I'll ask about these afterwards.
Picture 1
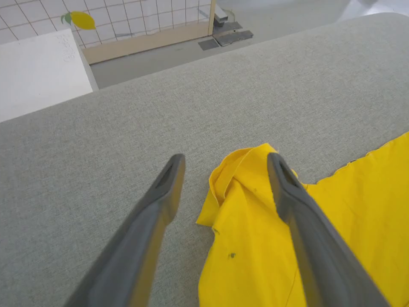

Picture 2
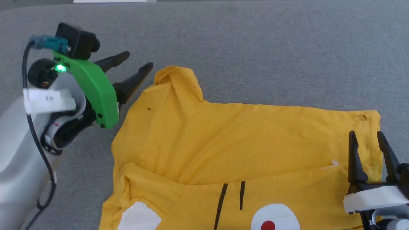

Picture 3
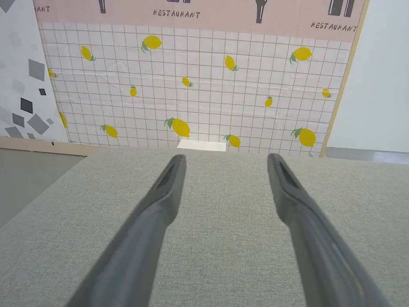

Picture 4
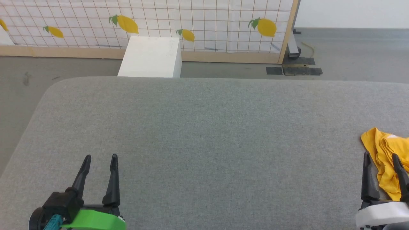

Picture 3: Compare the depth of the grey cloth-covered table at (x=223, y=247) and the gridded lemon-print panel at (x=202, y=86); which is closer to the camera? the grey cloth-covered table
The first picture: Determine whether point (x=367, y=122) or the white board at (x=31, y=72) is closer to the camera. point (x=367, y=122)
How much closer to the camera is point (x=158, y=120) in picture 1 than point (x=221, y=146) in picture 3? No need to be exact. 28 inches
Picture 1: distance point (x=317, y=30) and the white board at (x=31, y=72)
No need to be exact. 26 inches
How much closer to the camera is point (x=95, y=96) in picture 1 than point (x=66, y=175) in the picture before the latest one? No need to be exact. 6 inches
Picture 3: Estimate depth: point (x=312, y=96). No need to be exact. 33 inches
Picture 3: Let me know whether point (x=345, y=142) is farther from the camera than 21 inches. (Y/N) Y
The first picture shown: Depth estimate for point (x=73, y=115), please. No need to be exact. 10 inches
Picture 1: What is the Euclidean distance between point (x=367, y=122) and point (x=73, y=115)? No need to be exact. 14 inches
